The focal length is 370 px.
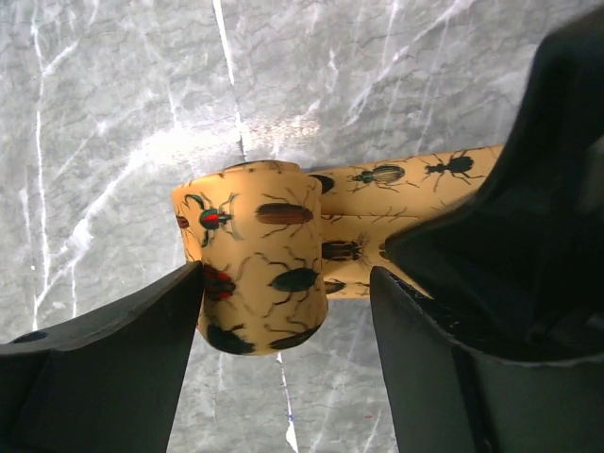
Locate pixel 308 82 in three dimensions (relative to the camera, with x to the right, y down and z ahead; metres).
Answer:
(0.004, -0.074, 0.187)

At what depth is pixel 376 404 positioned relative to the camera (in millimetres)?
219

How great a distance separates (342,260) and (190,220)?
0.288ft

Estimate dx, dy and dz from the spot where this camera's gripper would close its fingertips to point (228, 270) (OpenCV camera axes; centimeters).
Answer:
(-1.9, -0.3, -2.1)

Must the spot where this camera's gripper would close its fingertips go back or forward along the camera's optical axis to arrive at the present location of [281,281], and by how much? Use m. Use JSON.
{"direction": "back", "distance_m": 0.019}

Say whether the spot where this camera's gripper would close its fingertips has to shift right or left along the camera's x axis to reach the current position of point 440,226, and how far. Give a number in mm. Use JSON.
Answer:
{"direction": "right", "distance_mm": 51}

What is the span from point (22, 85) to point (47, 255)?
103mm

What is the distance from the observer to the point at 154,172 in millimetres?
211

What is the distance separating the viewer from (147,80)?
20.0 cm

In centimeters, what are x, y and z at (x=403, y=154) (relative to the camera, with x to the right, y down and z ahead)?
(5.2, -3.8, 18.7)

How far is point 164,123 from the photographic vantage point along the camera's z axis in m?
0.20

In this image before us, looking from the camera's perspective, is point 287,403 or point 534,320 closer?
point 534,320

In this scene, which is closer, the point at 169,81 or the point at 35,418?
the point at 35,418

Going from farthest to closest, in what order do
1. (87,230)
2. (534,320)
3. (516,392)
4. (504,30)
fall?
(87,230)
(504,30)
(534,320)
(516,392)

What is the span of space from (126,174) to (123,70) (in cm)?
5.7

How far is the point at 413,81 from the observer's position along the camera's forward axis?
179 millimetres

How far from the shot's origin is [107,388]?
7.7 cm

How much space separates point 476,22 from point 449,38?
0.01m

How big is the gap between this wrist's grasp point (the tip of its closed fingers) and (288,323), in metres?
0.02

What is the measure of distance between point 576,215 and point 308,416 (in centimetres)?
20.8

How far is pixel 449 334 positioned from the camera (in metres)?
0.08

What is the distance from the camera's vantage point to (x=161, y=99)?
0.661ft

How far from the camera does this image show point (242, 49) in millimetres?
189

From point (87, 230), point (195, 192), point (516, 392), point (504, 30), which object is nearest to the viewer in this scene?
point (516, 392)

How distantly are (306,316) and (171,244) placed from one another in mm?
117

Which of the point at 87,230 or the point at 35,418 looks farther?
the point at 87,230

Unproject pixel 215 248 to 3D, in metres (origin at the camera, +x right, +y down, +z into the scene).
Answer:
(-0.030, 0.007, 0.128)
